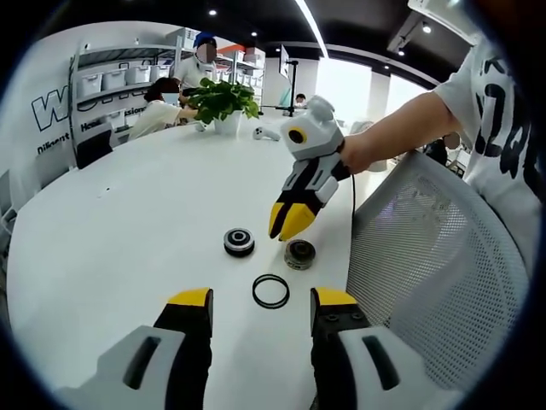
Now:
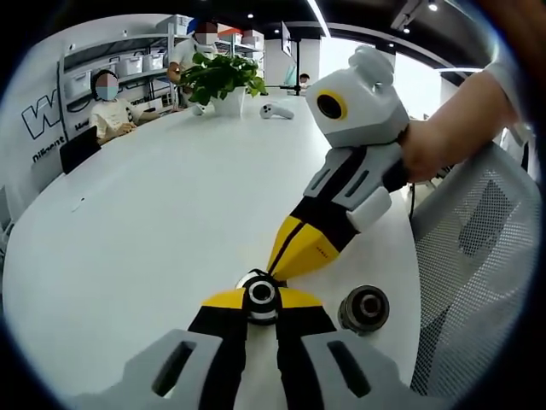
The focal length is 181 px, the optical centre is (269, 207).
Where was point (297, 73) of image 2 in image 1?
[292, 95]
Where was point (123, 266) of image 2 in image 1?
[152, 228]
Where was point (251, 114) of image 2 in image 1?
[245, 134]
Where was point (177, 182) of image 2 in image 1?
[188, 182]
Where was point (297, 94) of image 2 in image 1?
[290, 115]
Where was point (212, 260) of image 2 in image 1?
[213, 225]
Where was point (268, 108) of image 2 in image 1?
[259, 131]
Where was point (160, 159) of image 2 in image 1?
[173, 165]
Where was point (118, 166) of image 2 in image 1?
[135, 167]
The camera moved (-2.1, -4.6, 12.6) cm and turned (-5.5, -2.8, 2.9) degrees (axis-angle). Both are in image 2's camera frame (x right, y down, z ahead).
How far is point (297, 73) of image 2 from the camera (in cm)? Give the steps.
Match in image 1: (292, 95)
Lens distortion: too large to triangulate
Estimated depth: about 156.6 cm
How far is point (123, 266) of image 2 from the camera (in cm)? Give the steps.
Match in image 1: (152, 228)
Lens distortion: too large to triangulate
Estimated depth: about 14.6 cm
